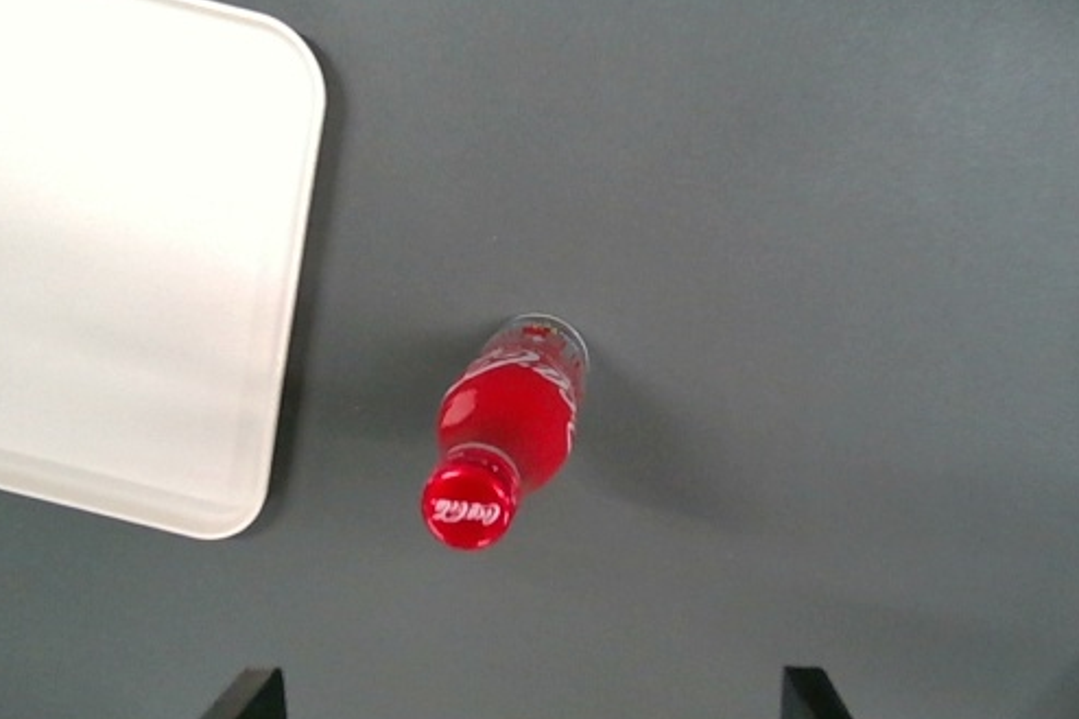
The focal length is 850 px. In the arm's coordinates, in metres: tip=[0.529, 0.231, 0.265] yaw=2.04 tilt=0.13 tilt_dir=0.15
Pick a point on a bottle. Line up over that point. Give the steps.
Bottle: at (507, 427)
Where the gripper would land: (573, 418)
Gap right in the picture ~ -0.021 m
Gap up in the picture ~ 0.008 m
Picture right, in the arm's axes = (cos(yaw), sin(yaw)) = (cos(2.04), sin(2.04)) = (-0.452, 0.892)
Picture up, in the arm's axes = (-sin(yaw), cos(yaw)) = (-0.892, -0.452)
Move = gap right * picture right + gap up * picture up = -0.021 * (-0.452, 0.892) + 0.008 * (-0.892, -0.452) = (0.002, -0.022) m
New position = tip + move = (0.529, 0.231) + (0.002, -0.022) = (0.531, 0.209) m
Distance to move = sqrt(0.002**2 + (-0.022)**2) = 0.022 m
Lined up before moving (within 0.02 m)? 0.022 >= 0.02, so no
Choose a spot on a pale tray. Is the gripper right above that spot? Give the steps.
Pale tray: at (68, 221)
Where the gripper would land: (573, 418)
Gap right in the picture ~ -0.257 m
Gap up in the picture ~ 0.074 m
Picture right, in the arm's axes = (cos(yaw), sin(yaw)) = (cos(2.04), sin(2.04)) = (-0.452, 0.892)
Picture up, in the arm's axes = (-sin(yaw), cos(yaw)) = (-0.892, -0.452)
Move = gap right * picture right + gap up * picture up = -0.257 * (-0.452, 0.892) + 0.074 * (-0.892, -0.452) = (0.050, -0.263) m
New position = tip + move = (0.529, 0.231) + (0.050, -0.263) = (0.579, -0.032) m
Distance to move = sqrt(0.050**2 + (-0.263)**2) = 0.268 m
Lined up (within 0.02 m)? 0.268 >= 0.02, so no
